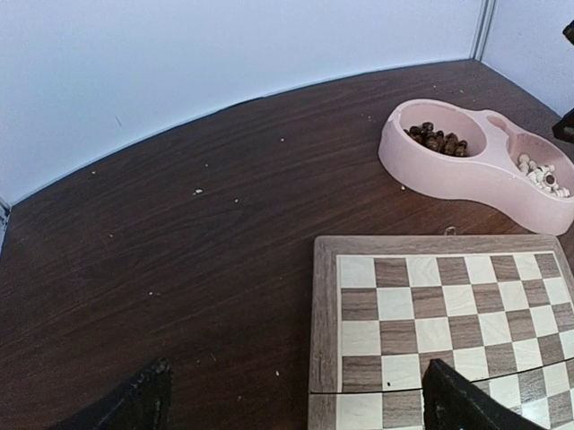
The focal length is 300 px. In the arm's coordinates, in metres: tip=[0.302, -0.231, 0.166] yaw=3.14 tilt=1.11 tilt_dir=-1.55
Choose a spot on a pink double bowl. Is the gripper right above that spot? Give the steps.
Pink double bowl: pixel (487, 176)
Going straight down, the gripper lands at: (306, 408)
Gap right in the image: about 0.219 m
Gap up in the image: about 0.219 m
Image right, in the arm's axes = (cos(yaw), sin(yaw)) = (cos(3.14), sin(3.14)) = (-1.000, 0.002)
Image up, in the arm's axes = (-sin(yaw), cos(yaw)) = (-0.002, -1.000)
Move = gap right * image right + gap up * image up = 0.219 * (-1.000, 0.002) + 0.219 * (-0.002, -1.000) = (-0.219, -0.219) m
New position = tip + move = (0.302, -0.231) + (-0.219, -0.219) = (0.083, -0.450) m
Length of the move = sqrt((-0.219)^2 + (-0.219)^2) = 0.310 m
Lined up (within 0.02 m)? 0.310 >= 0.02, so no
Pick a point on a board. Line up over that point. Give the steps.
Board: pixel (481, 304)
Going straight down, the gripper lands at: (306, 408)
Gap right in the image: about 0.158 m
Gap up in the image: about 0.073 m
Image right, in the arm's axes = (cos(yaw), sin(yaw)) = (cos(3.14), sin(3.14)) = (-1.000, 0.002)
Image up, in the arm's axes = (-sin(yaw), cos(yaw)) = (-0.002, -1.000)
Move = gap right * image right + gap up * image up = 0.158 * (-1.000, 0.002) + 0.073 * (-0.002, -1.000) = (-0.158, -0.073) m
New position = tip + move = (0.302, -0.231) + (-0.158, -0.073) = (0.144, -0.304) m
Length of the move = sqrt((-0.158)^2 + (-0.073)^2) = 0.174 m
Lined up already (within 0.02 m)? 0.174 >= 0.02, so no
